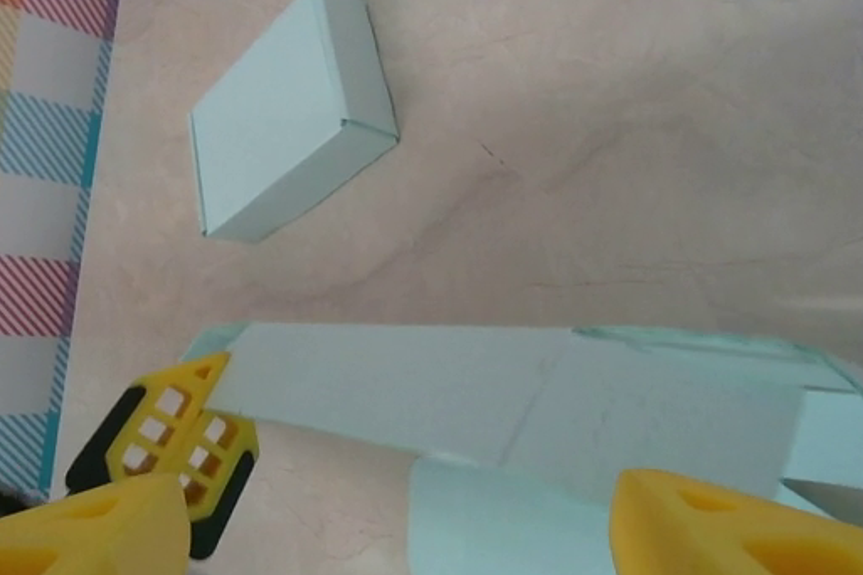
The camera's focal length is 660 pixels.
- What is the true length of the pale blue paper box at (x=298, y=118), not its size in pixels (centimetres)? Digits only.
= 16.4
